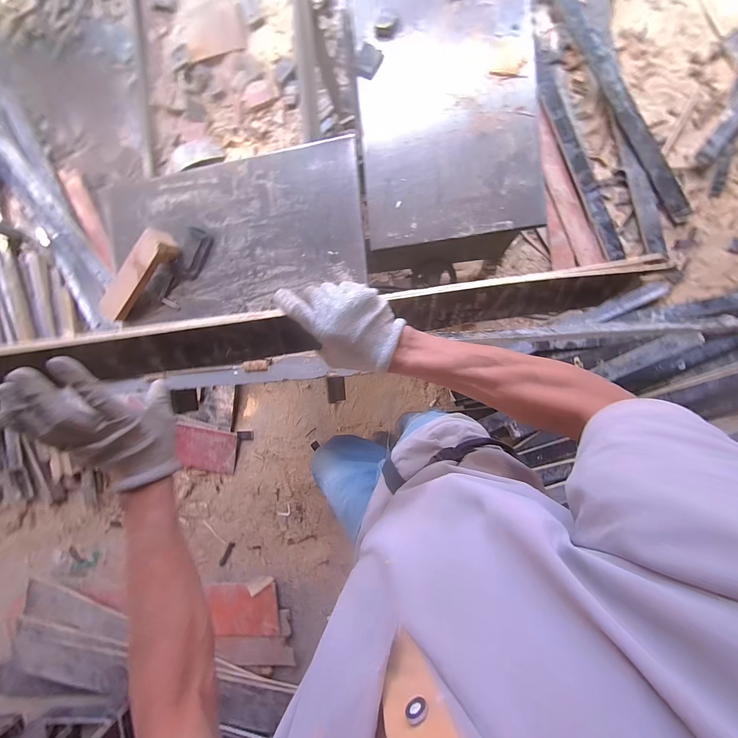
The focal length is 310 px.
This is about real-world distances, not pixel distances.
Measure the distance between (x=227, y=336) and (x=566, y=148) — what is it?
1549 millimetres

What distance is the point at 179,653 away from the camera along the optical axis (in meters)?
0.33

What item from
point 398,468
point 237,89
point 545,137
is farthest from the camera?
point 545,137

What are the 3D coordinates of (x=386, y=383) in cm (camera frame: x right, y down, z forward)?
(8.8, 7.0, 155.9)

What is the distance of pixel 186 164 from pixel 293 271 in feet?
1.56

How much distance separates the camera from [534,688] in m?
0.15

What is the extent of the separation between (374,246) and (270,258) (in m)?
0.28

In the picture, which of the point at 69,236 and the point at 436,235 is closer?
the point at 436,235

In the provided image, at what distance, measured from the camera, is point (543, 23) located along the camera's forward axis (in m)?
1.23

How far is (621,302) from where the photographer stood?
1.33 meters

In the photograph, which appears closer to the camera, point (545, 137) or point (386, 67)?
point (386, 67)

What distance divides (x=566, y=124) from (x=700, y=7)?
624mm

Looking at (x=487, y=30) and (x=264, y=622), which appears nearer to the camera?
(x=487, y=30)

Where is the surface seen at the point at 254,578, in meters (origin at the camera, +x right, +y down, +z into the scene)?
(-0.623, 1.144, 1.707)

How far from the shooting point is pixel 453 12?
0.69m

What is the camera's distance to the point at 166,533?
0.38m

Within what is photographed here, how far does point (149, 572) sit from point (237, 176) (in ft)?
2.86

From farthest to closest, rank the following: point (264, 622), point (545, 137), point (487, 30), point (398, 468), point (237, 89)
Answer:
point (264, 622) > point (545, 137) > point (237, 89) > point (487, 30) > point (398, 468)

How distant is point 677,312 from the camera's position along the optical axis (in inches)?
50.20

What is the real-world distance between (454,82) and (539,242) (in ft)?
2.90

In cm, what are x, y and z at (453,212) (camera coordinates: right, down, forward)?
(19.4, -36.0, 72.0)

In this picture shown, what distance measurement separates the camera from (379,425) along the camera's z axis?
1582mm

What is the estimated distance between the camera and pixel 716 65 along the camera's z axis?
1.22 m
